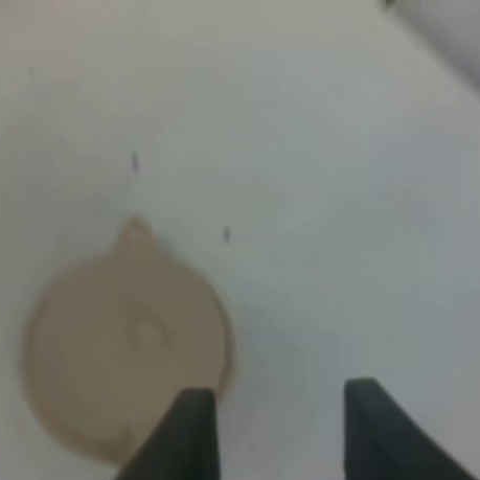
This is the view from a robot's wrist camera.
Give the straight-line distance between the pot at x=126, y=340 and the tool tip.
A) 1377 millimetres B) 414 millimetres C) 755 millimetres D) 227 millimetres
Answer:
D
